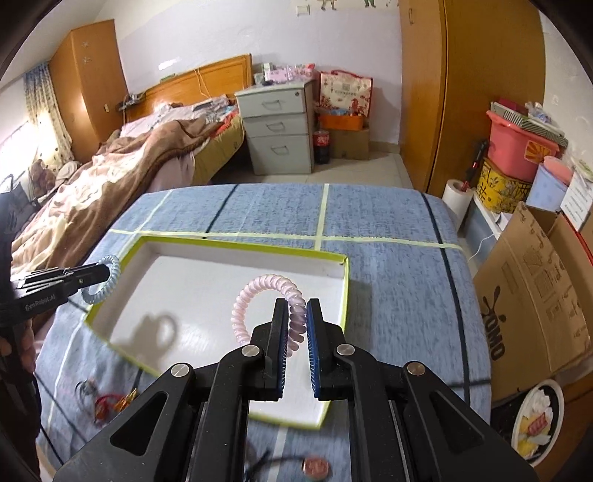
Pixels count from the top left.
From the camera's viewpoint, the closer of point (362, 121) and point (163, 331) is point (163, 331).
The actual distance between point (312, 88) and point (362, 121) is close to thirty-nine centimetres.
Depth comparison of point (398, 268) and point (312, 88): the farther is point (312, 88).
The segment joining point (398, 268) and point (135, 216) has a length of forty-six centimetres.
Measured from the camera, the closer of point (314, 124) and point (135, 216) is point (135, 216).
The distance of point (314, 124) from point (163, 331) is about one hundred forty-four centimetres.
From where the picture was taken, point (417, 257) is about twenty-four centimetres away.
